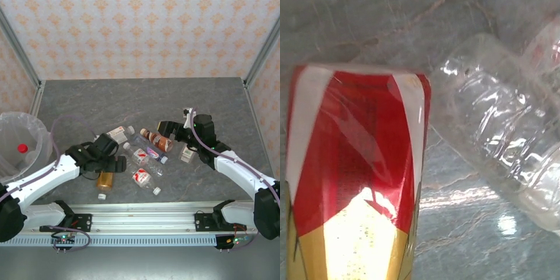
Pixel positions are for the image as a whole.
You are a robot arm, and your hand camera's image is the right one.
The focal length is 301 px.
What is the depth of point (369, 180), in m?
0.129
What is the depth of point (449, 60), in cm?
19.8
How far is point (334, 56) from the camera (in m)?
0.186
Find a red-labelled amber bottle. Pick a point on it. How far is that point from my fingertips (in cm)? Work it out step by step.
Where the fingertips would meet: pixel (414, 213), depth ≈ 9.4 cm
Red-labelled amber bottle: pixel (357, 170), depth ≈ 12.8 cm
Ahead = object depth − fingertip depth = 12.8 − 9.4 = 3.4 cm
Right of the fingertips ≈ -2.4 cm
Down from the fingertips ≈ -0.6 cm
Straight-line distance = √(ahead² + right² + down²) = √(3.4² + (-2.4)² + (-0.6)²) = 4.2 cm
